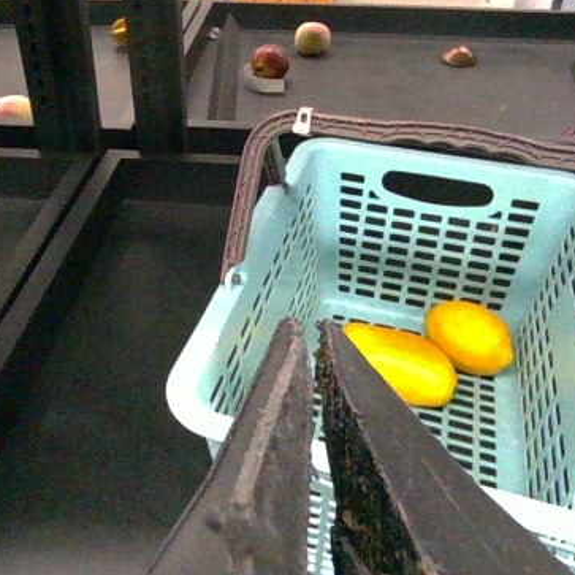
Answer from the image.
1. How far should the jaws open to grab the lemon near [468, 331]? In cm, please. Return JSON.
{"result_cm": 7.9}
